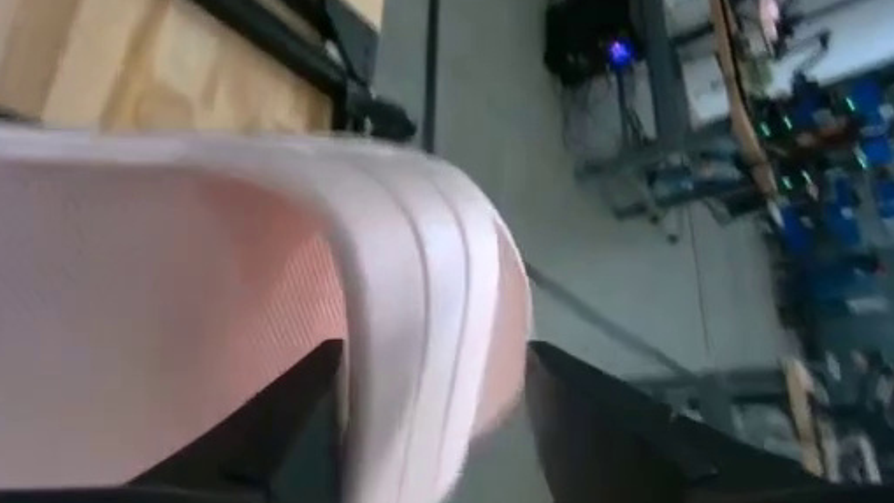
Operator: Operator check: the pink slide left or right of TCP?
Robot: left
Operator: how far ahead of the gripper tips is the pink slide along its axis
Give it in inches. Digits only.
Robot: 1.4
